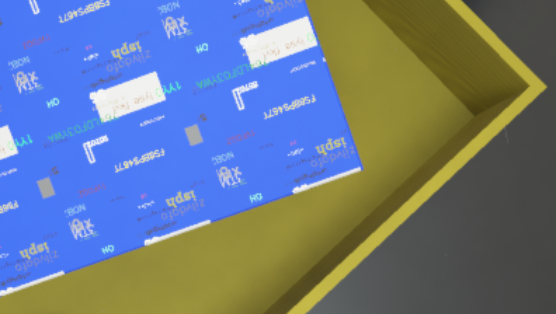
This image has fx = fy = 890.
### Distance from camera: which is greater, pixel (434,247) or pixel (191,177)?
Pixel (434,247)

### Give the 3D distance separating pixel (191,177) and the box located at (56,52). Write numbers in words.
Seven centimetres

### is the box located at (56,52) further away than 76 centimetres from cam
No

